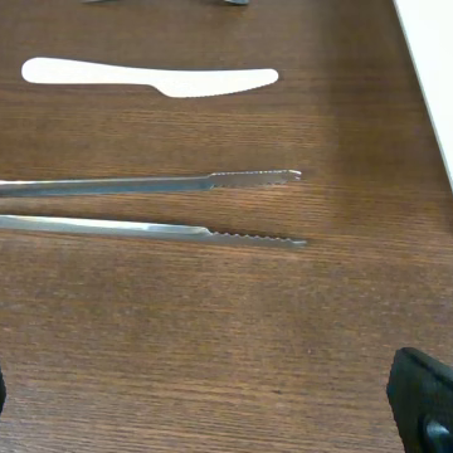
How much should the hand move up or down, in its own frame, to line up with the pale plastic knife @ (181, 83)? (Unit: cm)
You'd move 3.9 centimetres up.
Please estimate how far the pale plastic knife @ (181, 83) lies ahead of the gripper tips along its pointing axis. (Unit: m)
About 0.210 metres.
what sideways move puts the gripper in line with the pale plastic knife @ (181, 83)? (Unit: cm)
Close to 1.1 centimetres to the left.
